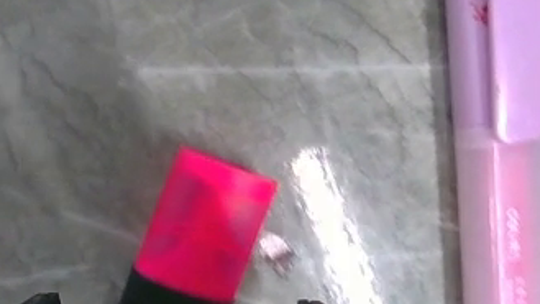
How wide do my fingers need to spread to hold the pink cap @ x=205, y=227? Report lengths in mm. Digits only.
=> 25
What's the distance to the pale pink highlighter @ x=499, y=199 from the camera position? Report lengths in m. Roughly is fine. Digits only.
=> 0.16
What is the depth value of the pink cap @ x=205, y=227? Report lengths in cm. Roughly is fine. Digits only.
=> 15
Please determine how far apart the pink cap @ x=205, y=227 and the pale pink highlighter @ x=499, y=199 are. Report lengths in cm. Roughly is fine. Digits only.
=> 8
